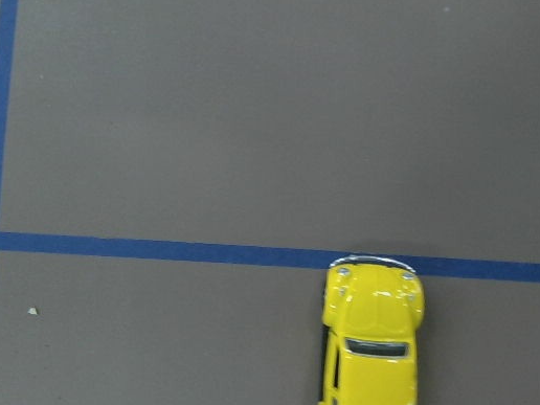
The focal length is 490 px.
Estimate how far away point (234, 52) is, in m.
0.265
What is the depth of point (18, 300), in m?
0.258
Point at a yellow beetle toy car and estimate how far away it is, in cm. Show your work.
Position in the image: (375, 300)
Opposite edges: (323, 362), (416, 367)
Apparent span = sqrt((416 - 323)^2 + (367 - 362)^2) = 93 px
Actual span: about 4.6 cm
Depth = focal length * actual span / apparent span = 490 * 4.6 / 93 = 24.2 cm
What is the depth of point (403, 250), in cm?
25.9
